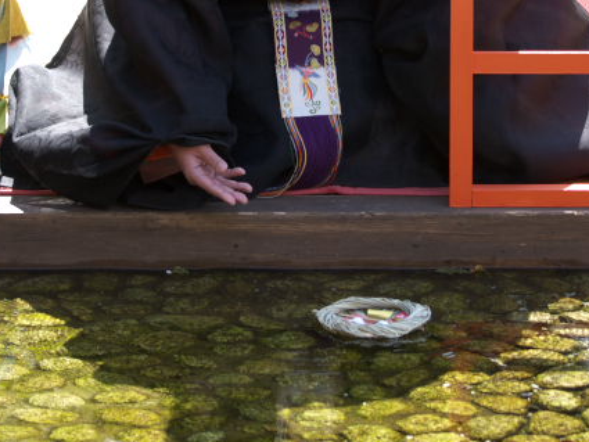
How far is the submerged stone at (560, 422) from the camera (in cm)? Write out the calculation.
Edges: (528, 420), (584, 428)
Real size ≈ 10.8 cm
Apparent size = √((584 − 528)² + (428 − 420)²) = 57 px
Focal length ≈ 3620 px
Distance = focal length × real size / apparent size = 3620 × 10.8 / 57 = 685.9 cm
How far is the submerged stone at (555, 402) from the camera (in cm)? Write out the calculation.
Edges: (534, 396), (582, 404)
Real size ≈ 9.3 cm
Apparent size = √((582 − 534)² + (404 − 396)²) = 49 px
Distance = focal length × real size / apparent size = 3620 × 9.3 / 49 = 687.1 cm
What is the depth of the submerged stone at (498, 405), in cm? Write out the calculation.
Edges: (473, 401), (529, 405)
Real size ≈ 10.8 cm
Apparent size = √((529 − 473)² + (405 − 401)²) = 56 px
Distance = focal length × real size / apparent size = 3620 × 10.8 / 56 = 698.1 cm
